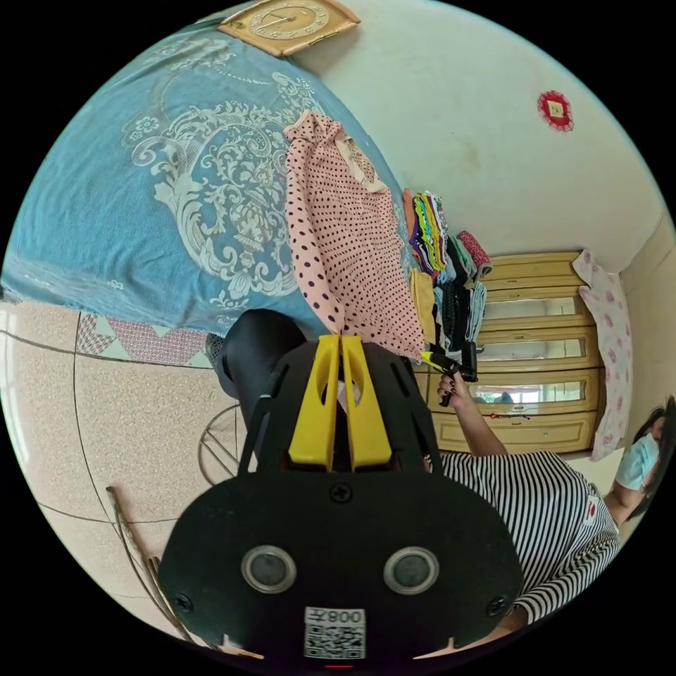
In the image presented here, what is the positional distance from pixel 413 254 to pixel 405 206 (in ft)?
1.13

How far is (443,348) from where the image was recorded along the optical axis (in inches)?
51.79

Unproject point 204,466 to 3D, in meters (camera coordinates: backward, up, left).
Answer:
(-0.705, -0.585, 0.649)

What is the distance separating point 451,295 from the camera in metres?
1.37

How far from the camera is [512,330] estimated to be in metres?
1.50

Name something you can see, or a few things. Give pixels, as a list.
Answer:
- blue patterned bedspread [141,211]
- pink polka dot short-sleeve [338,246]

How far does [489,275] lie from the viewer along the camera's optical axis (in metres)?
1.65

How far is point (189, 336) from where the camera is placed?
0.70m

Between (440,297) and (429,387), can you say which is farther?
(429,387)

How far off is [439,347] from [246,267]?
1344 mm

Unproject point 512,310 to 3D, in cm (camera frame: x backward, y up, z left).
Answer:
(-150.6, 34.1, -172.2)

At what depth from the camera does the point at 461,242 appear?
1385 millimetres

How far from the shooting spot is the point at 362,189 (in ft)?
1.98

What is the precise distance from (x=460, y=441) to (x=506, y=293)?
1.56 meters

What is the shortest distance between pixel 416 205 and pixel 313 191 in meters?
1.02

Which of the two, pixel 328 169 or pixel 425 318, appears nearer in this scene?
pixel 328 169

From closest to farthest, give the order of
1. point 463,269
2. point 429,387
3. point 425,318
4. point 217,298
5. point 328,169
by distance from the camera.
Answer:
point 217,298, point 328,169, point 425,318, point 463,269, point 429,387

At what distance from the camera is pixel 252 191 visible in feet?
0.88
